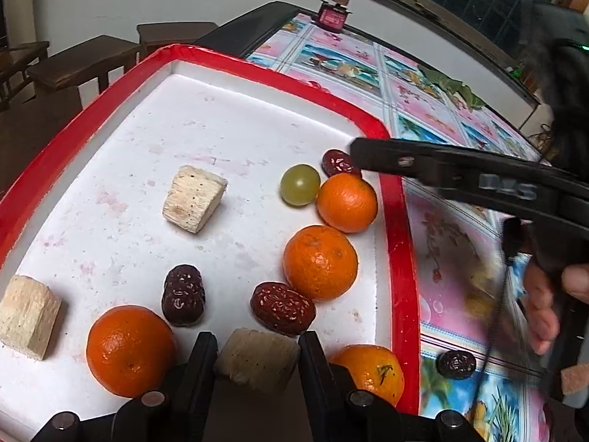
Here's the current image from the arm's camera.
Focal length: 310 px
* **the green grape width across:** 0.023 m
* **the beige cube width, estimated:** 0.027 m
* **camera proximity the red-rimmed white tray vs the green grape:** The red-rimmed white tray
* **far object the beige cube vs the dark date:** The dark date
